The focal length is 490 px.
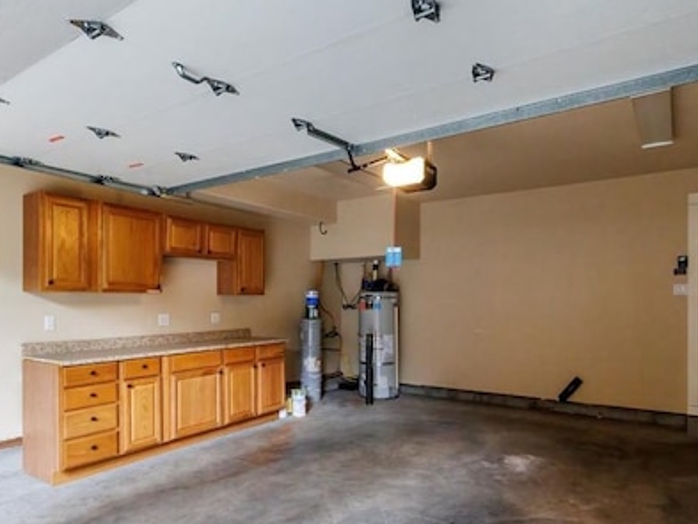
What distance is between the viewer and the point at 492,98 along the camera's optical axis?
2427 millimetres

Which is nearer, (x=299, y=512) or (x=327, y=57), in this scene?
(x=327, y=57)

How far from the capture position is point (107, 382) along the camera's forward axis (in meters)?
3.68

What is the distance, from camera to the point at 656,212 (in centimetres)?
521

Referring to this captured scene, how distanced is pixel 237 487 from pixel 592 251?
14.6 feet

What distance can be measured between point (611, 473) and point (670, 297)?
2322 millimetres

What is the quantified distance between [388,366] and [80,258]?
3.89 meters

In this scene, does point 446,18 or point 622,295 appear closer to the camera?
point 446,18

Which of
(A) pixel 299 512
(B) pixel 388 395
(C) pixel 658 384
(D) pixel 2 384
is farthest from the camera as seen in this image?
(B) pixel 388 395

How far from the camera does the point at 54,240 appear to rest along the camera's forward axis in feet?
12.3

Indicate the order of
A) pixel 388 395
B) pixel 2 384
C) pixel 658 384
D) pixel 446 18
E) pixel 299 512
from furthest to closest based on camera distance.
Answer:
pixel 388 395 → pixel 658 384 → pixel 2 384 → pixel 299 512 → pixel 446 18

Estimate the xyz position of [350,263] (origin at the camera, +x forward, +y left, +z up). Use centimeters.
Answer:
(720, -2, -5)

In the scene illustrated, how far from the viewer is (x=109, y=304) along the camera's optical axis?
437 centimetres

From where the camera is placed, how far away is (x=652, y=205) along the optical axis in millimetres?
5229

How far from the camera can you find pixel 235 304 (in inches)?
222

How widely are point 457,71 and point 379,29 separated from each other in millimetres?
477

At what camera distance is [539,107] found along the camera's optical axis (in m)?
2.47

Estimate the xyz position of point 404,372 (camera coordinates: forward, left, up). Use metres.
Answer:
(6.77, -0.76, -1.56)

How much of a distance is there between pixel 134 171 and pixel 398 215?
337cm

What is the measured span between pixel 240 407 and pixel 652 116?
416cm

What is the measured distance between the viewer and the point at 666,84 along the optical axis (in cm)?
218

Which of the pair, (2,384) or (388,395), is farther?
(388,395)

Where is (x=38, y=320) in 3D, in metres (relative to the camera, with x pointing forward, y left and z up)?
(3.86, 2.47, -0.48)
